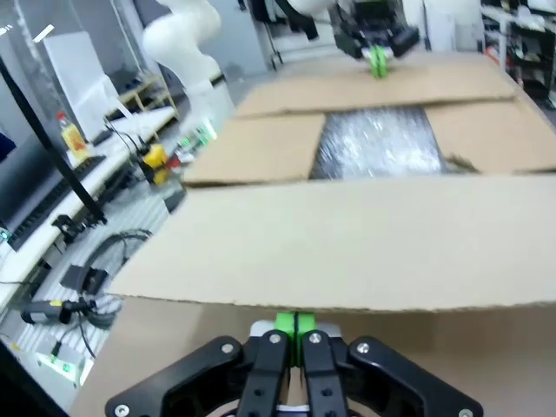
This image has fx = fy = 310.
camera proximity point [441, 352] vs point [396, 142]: point [441, 352]
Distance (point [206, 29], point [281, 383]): 0.825 metres
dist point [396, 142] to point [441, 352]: 0.185 metres
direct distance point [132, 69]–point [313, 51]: 2.232 metres
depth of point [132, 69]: 3.019 metres
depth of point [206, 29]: 0.689 metres
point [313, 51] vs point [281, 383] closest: point [281, 383]
